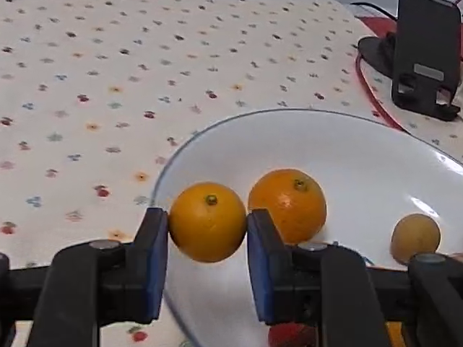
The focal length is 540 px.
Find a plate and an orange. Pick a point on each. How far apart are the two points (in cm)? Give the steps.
Plate: pixel (378, 174), depth ≈ 30.7 cm
Orange: pixel (290, 197), depth ≈ 25.0 cm
Difference across the image ≈ 6.2 cm
Depth difference = 30.7 - 25.0 = 5.7 cm
Distance = sqrt(difference across the image^2 + depth difference^2) = sqrt(6.2^2 + 5.7^2) = 8.4 cm
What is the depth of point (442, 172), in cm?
29.9
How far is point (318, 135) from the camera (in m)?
0.308
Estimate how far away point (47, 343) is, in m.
0.068
